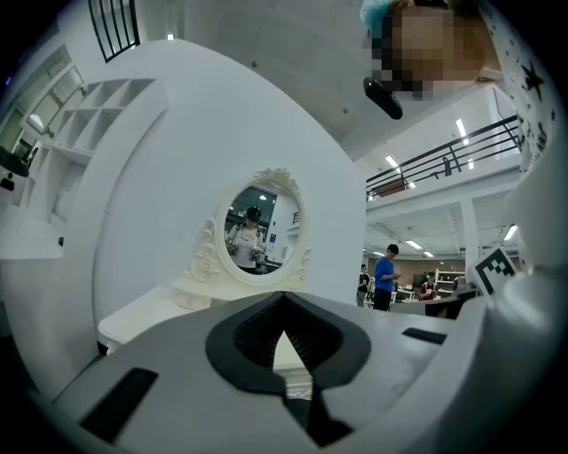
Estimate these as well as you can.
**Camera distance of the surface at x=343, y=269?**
~95.0cm

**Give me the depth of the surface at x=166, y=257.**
~55.0cm

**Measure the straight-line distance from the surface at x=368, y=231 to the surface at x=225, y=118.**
~479.6cm

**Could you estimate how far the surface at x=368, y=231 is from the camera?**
~409.6cm

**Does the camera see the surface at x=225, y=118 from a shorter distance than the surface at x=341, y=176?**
Yes

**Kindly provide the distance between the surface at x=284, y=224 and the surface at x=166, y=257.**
~68.3cm

